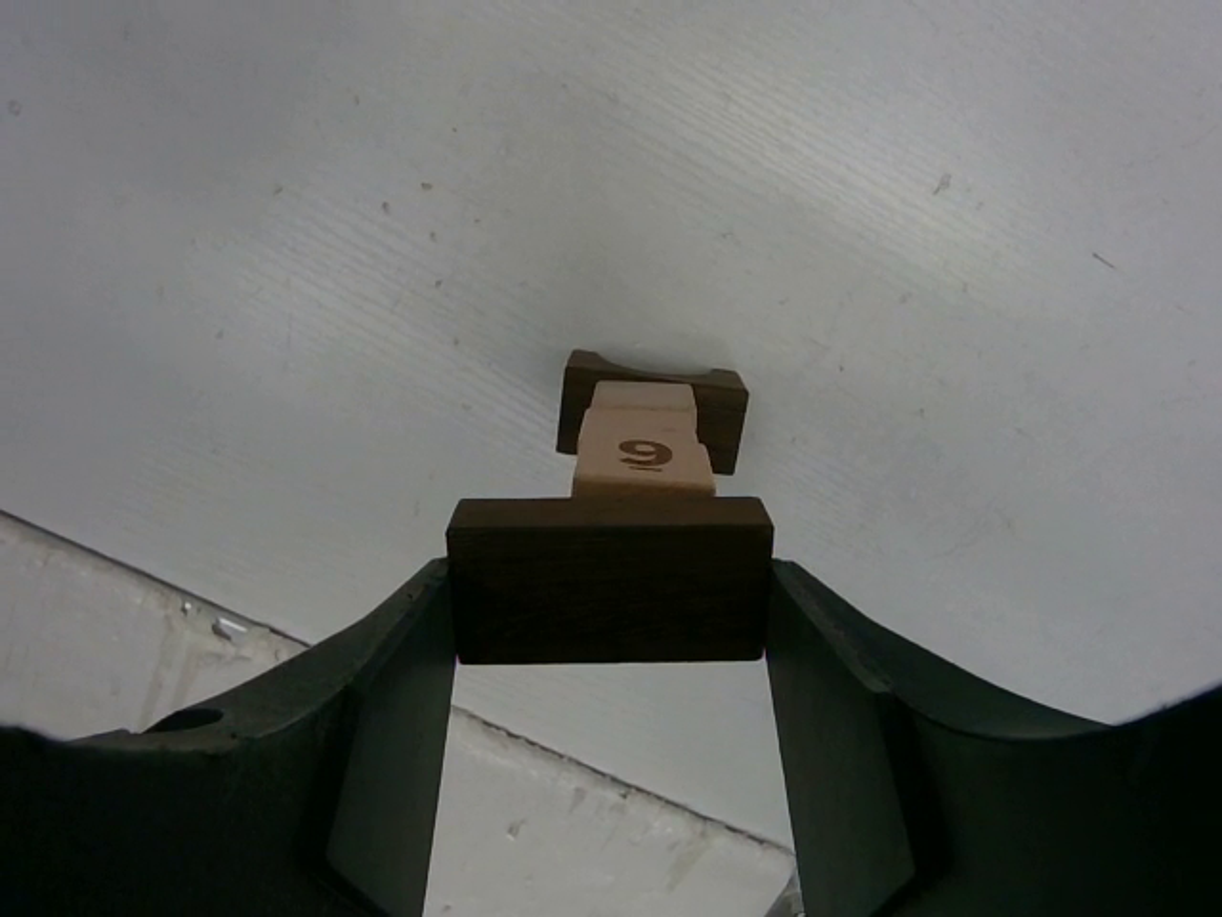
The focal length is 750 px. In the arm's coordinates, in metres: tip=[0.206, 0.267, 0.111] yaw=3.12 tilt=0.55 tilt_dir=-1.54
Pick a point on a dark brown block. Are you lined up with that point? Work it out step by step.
Dark brown block: at (562, 581)
Going straight down, the gripper lands at: (619, 561)
Error right in the picture ≈ -0.010 m
Error up in the picture ≈ 0.002 m
Picture right, in the arm's axes = (cos(yaw), sin(yaw)) = (cos(3.12), sin(3.12)) = (-1.000, 0.022)
Picture up, in the arm's axes = (-sin(yaw), cos(yaw)) = (-0.022, -1.000)
Move = error right × picture right + error up × picture up = -0.010 × (-1.000, 0.022) + 0.002 × (-0.022, -1.000) = (0.010, -0.002) m
New position = tip + move = (0.206, 0.267) + (0.010, -0.002) = (0.216, 0.265) m
Length of the move = √(0.010² + (-0.002)²) = 0.010 m
Lined up (within 0.02 m)? 0.010 < 0.02, so yes
